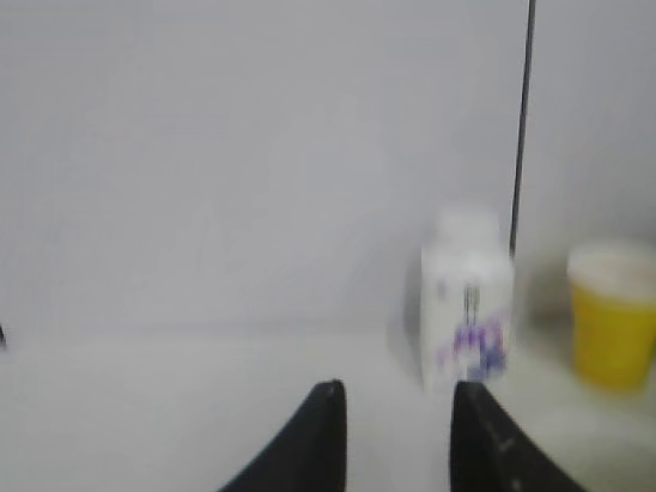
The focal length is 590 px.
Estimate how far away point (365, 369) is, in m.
0.43
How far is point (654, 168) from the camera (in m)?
0.44
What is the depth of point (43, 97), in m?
0.39
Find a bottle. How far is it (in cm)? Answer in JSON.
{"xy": [467, 266], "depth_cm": 36.1}
